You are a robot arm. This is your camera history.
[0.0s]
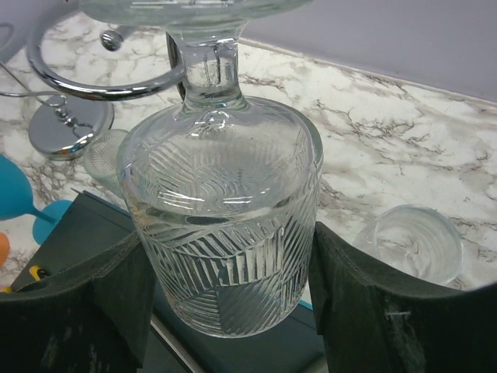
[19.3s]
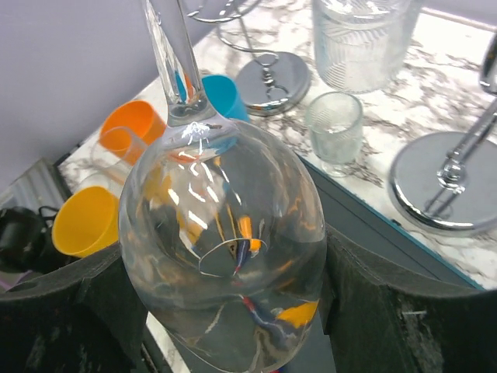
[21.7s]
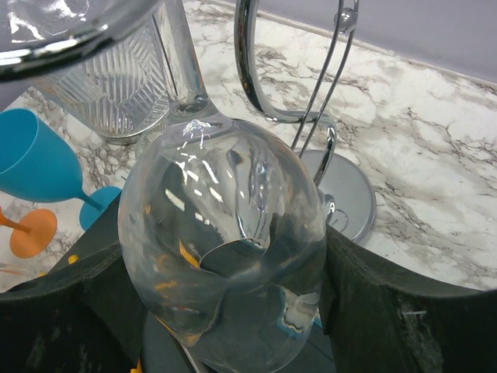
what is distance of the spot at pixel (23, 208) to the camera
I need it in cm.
47
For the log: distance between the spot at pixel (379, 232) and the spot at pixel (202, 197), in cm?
31
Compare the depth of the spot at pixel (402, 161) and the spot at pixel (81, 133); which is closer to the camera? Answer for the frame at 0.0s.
spot at pixel (402, 161)
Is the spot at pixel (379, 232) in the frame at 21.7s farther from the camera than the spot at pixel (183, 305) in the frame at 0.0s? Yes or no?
Yes
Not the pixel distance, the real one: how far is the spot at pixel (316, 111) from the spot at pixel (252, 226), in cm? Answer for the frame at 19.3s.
35
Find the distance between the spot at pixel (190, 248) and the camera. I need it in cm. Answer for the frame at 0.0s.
8
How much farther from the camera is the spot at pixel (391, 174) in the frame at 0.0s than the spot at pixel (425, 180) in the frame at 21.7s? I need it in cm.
6
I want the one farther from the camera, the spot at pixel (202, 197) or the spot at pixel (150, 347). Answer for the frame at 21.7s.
spot at pixel (150, 347)
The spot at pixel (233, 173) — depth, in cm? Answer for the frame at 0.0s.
8
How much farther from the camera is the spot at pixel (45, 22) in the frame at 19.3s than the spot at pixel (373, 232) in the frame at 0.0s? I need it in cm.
35
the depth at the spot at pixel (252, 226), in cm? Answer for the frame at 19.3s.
7
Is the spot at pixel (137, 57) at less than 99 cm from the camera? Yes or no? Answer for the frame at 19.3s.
Yes
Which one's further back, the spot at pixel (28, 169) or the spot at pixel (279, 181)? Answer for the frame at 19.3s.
spot at pixel (28, 169)
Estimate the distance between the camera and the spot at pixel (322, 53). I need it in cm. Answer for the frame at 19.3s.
21
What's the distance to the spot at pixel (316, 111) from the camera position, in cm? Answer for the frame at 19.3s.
40
